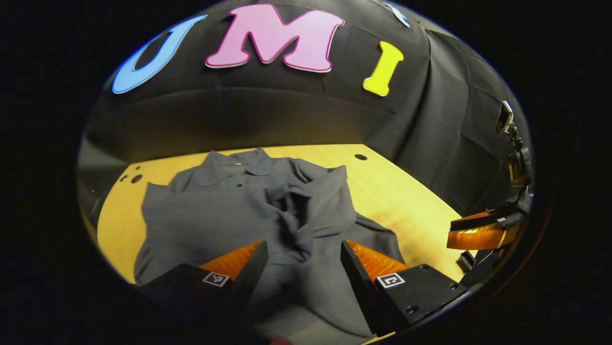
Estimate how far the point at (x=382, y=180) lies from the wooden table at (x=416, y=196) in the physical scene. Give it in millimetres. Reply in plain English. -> As the crow flies, the wooden table at (x=416, y=196) to the point at (x=382, y=180) is 143mm.
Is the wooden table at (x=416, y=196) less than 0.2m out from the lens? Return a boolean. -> False
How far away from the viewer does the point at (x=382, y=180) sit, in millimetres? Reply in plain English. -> The camera is separated from the point at (x=382, y=180) by 465mm.
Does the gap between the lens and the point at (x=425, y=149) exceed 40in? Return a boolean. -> False
